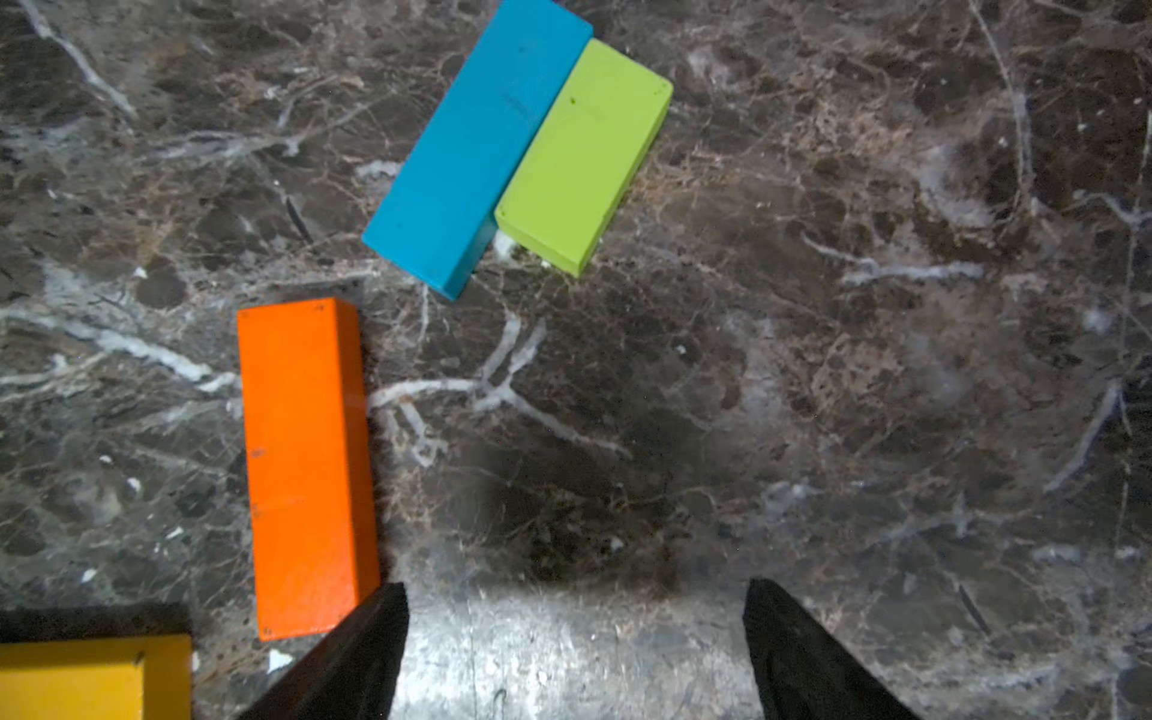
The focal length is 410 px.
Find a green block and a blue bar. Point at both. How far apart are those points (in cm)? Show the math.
Green block: pixel (609, 108), depth ≈ 12.5 cm
Blue bar: pixel (434, 223), depth ≈ 12.2 cm
Gap in the image plane ≈ 6.3 cm
Depth gap = 12.5 − 12.2 = 0.3 cm
Distance = √(gap in the image plane² + depth gap²) = √(6.3² + 0.3²) = 6.3 cm
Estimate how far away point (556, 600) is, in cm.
12.8
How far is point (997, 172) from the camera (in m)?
0.138
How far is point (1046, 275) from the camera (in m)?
0.136
